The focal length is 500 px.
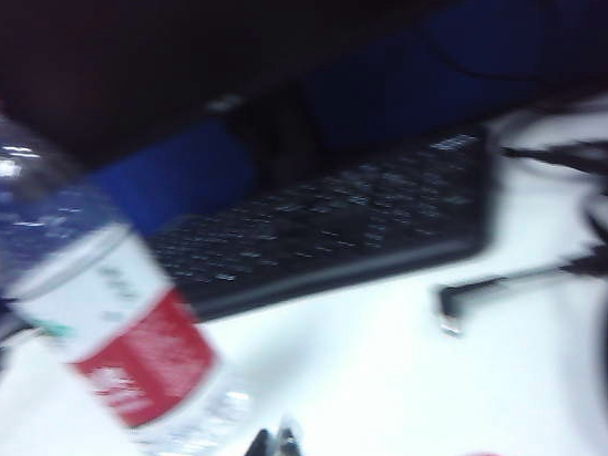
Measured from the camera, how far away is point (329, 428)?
254mm

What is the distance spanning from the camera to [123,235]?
10.03 inches

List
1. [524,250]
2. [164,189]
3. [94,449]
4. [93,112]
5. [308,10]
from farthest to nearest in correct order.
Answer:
[164,189] → [93,112] → [308,10] → [94,449] → [524,250]

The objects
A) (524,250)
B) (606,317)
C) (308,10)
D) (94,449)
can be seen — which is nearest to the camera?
(606,317)

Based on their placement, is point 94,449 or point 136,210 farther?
point 136,210

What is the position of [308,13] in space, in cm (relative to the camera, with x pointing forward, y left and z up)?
(39.0, -0.4, 16.4)

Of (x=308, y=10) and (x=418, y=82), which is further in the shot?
(x=418, y=82)

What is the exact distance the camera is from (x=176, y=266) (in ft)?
1.62

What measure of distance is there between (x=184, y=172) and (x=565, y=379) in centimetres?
55.9

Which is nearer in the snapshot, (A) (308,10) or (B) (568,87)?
(A) (308,10)

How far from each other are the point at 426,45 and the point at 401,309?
32.4cm

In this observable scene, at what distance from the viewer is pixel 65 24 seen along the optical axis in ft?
1.50

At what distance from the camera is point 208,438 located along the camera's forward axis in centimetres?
27.4

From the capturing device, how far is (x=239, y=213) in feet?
1.69

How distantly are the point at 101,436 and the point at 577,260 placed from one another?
320 millimetres

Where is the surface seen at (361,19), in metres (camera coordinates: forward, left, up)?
(0.381, -0.043, 0.156)

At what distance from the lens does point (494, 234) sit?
1.086 feet

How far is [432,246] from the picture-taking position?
32.4 centimetres

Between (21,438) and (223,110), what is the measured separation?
1.028ft

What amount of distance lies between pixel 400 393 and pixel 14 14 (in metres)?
0.46

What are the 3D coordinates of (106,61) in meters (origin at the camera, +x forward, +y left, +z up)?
(0.465, 0.177, 0.150)

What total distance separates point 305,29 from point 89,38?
0.20m

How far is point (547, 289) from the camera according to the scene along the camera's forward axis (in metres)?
0.27
